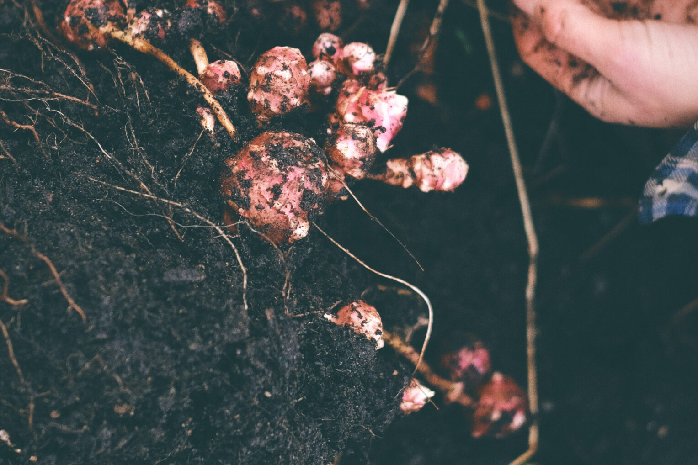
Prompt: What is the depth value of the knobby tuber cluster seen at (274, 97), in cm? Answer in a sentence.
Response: Relative to the camera, the knobby tuber cluster seen at (274, 97) sits at a depth of 35.5cm.

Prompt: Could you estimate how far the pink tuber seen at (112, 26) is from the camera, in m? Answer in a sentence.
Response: Seen from the camera, the pink tuber seen at (112, 26) lies at a depth of 0.368m.

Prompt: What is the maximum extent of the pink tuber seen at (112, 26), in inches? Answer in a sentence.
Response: The real-world length of the pink tuber seen at (112, 26) comes to approximately 3.6in.

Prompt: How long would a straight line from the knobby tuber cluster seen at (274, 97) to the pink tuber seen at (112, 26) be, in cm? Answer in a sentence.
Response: The Euclidean distance from the knobby tuber cluster seen at (274, 97) to the pink tuber seen at (112, 26) measures 8.1cm.

